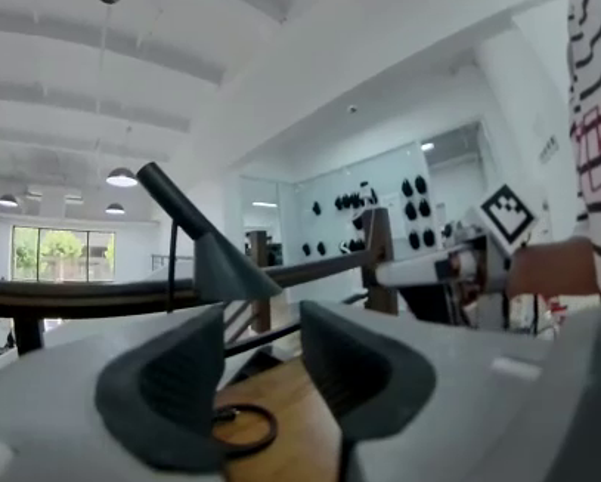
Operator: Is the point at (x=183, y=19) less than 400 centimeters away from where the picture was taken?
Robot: Yep
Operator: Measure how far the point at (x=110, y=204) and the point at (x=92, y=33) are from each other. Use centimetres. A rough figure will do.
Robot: 523 centimeters
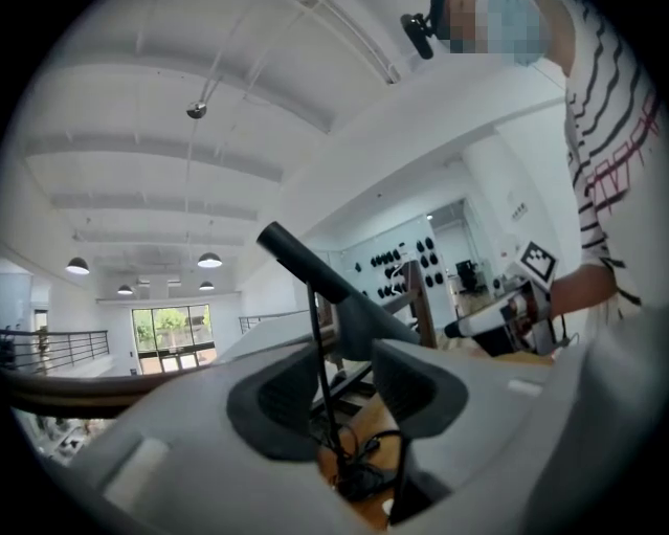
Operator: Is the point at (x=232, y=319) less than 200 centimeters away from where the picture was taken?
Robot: Nope
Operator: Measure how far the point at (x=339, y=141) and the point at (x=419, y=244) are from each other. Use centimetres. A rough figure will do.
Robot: 287 centimeters
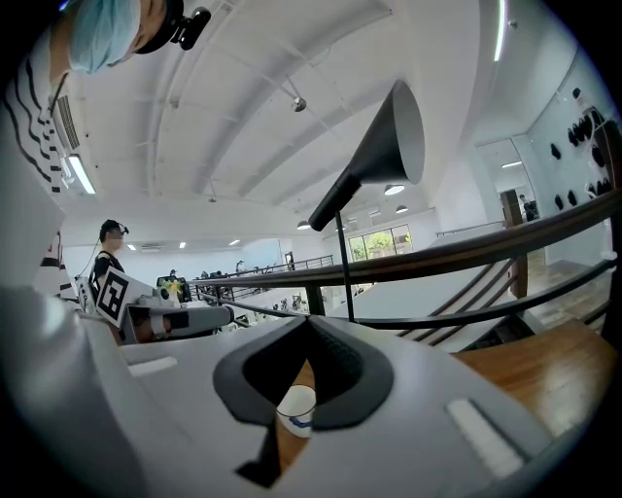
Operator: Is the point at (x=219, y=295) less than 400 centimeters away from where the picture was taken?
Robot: Yep
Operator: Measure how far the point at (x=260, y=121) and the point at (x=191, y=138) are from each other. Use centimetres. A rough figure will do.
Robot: 163 centimeters
